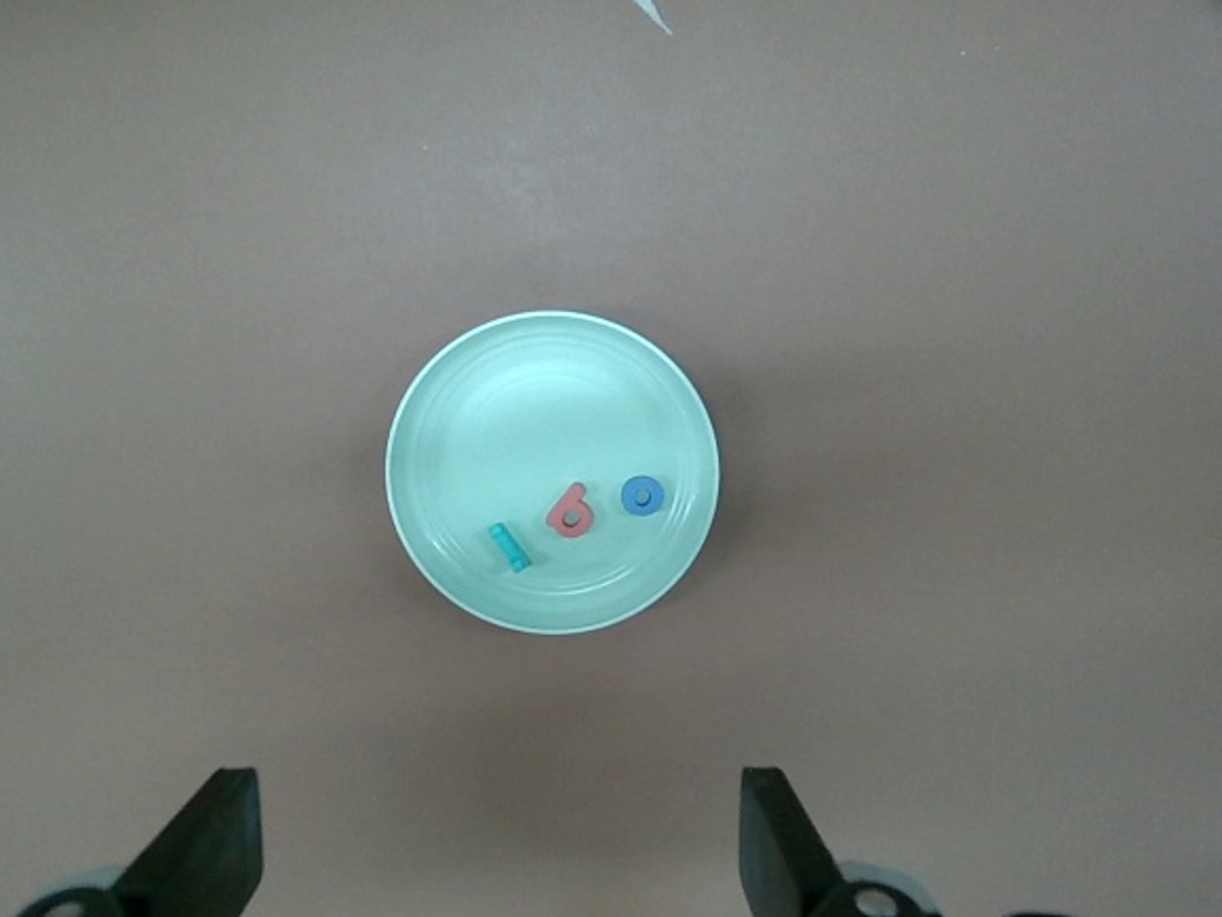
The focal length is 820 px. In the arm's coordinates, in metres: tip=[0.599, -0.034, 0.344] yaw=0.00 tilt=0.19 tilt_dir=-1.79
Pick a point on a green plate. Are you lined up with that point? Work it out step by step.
Green plate: at (544, 403)
Spot straight below the gripper: (559, 426)
Offset right in the picture ~ -0.009 m
Offset up in the picture ~ 0.015 m
Picture right, in the arm's axes = (cos(yaw), sin(yaw)) = (cos(0.00), sin(0.00)) = (1.000, 0.000)
Picture up, in the arm's axes = (-sin(yaw), cos(yaw)) = (0.000, 1.000)
Move = offset right * picture right + offset up * picture up = -0.009 * (1.000, 0.000) + 0.015 * (0.000, 1.000) = (-0.009, 0.015) m
Goal = tip + move = (0.599, -0.034) + (-0.009, 0.015) = (0.590, -0.019) m
Length of the move = sqrt((-0.009)**2 + 0.015**2) = 0.017 m
Lined up (within 0.02 m)? 0.017 < 0.02, so yes
